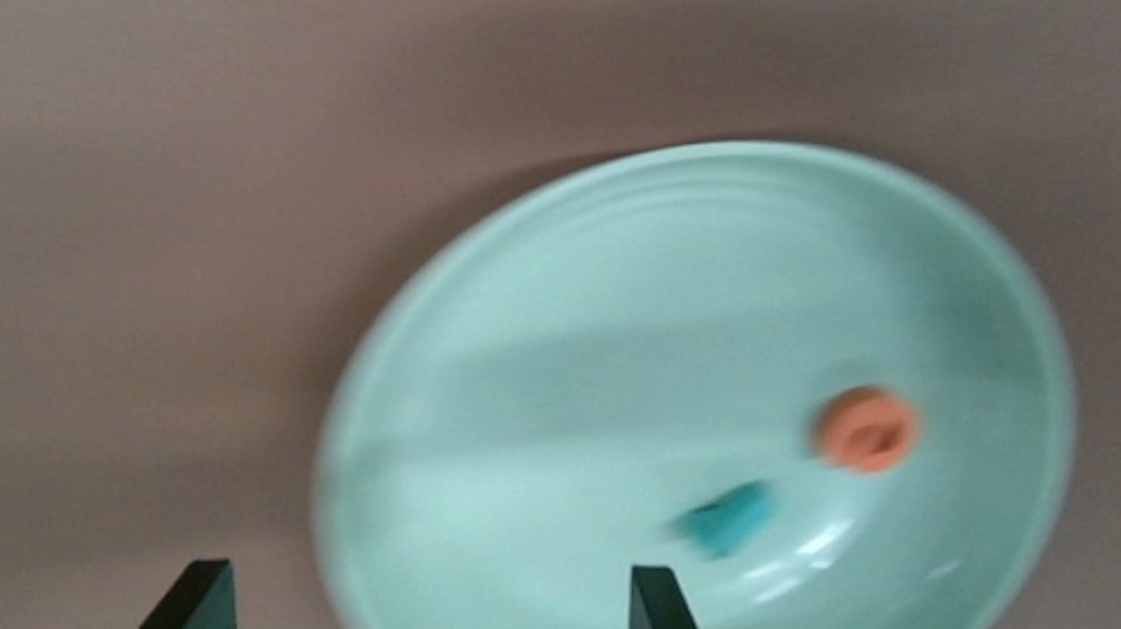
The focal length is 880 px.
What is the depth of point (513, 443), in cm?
24.4
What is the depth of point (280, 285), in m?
0.23
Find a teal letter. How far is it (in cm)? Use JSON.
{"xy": [736, 519], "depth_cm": 25.4}
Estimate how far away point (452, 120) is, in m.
0.22
